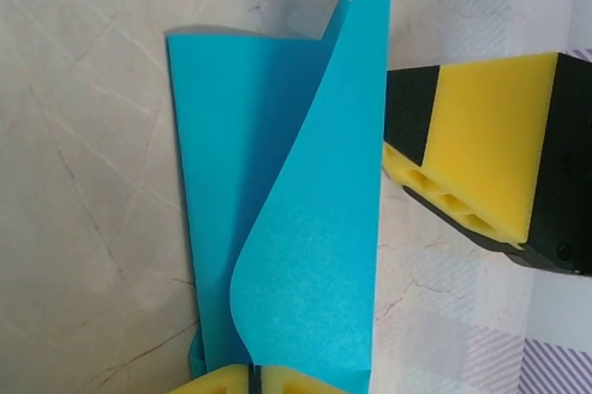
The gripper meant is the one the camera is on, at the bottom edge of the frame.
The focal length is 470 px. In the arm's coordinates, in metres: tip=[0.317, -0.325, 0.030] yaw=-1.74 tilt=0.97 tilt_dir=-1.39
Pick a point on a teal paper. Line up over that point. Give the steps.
Teal paper: pixel (281, 117)
Spot straight below the gripper: (215, 377)
Error right in the picture ≈ 0.011 m
Error up in the picture ≈ 0.054 m
Picture right, in the arm's axes = (cos(yaw), sin(yaw)) = (cos(-1.74), sin(-1.74)) = (-0.168, -0.986)
Picture up, in the arm's axes = (-sin(yaw), cos(yaw)) = (0.986, -0.168)
Move = error right * picture right + error up * picture up = 0.011 * (-0.168, -0.986) + 0.054 * (0.986, -0.168) = (0.051, -0.020) m
New position = tip + move = (0.317, -0.325) + (0.051, -0.020) = (0.368, -0.345) m
Distance to move = sqrt(0.051^2 + (-0.020)^2) = 0.055 m
Lined up before the move (within 0.02 m)? 0.055 >= 0.02, so no
